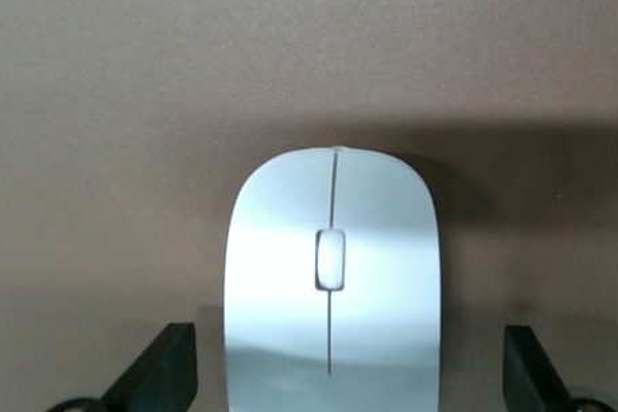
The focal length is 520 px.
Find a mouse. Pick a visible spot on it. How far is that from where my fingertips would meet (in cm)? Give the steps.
Where the fingertips would meet: at (351, 337), depth ≈ 16.4 cm
Mouse: at (333, 299), depth ≈ 13.4 cm
Ahead = object depth − fingertip depth = 13.4 − 16.4 = -3.0 cm
Right of the fingertips ≈ -0.3 cm
Down from the fingertips ≈ -2.1 cm
Distance = √(ahead² + right² + down²) = √((-3.0)² + (-0.3)² + (-2.1)²) = 3.7 cm
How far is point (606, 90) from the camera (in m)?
0.144
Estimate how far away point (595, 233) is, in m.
0.151
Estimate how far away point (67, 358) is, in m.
0.168
